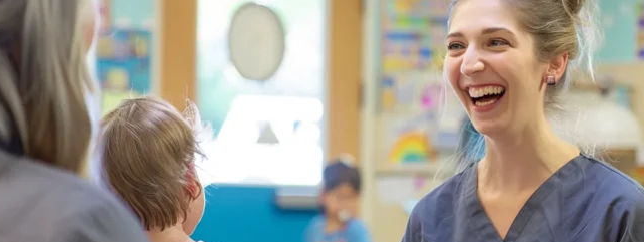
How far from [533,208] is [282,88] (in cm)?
385

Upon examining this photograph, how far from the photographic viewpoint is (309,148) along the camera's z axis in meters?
5.53

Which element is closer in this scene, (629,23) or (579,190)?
(579,190)

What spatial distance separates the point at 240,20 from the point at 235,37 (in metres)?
0.09

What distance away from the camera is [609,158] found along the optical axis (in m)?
1.99

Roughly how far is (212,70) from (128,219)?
459cm

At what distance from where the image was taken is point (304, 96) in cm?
556

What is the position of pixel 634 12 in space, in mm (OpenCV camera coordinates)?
(1738, -602, 5922)

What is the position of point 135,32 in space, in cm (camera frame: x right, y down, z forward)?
(-92, -43, 530)

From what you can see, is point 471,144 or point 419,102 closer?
point 471,144

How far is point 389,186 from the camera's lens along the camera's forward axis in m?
5.74

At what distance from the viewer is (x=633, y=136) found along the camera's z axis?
215 inches

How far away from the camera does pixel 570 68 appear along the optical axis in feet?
5.90

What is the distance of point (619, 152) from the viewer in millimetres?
5615

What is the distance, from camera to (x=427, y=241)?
5.92 feet

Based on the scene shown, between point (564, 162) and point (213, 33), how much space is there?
384 cm

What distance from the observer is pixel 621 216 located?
1587 mm

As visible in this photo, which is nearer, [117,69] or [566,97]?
[566,97]

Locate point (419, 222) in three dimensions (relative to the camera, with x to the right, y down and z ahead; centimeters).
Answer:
(17, 17, 184)

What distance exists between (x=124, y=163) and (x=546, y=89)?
0.71m

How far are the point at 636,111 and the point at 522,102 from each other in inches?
171
